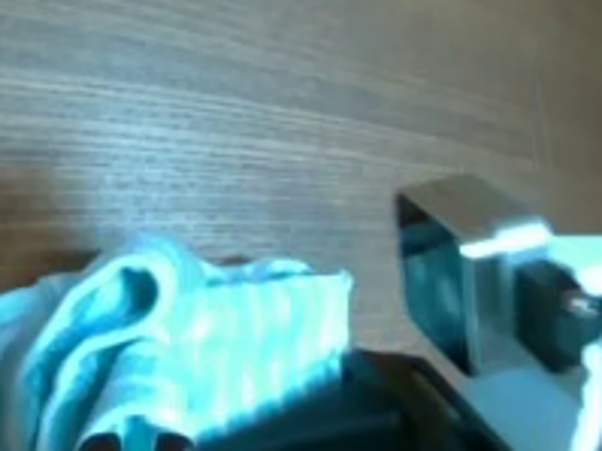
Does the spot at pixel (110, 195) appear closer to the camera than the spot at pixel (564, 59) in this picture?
Yes.
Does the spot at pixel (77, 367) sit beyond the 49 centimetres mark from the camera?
No.
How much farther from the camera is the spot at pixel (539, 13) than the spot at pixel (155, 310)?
31.5 centimetres.
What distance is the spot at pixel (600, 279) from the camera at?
24.3 centimetres.
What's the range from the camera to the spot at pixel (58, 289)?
22.4 centimetres.
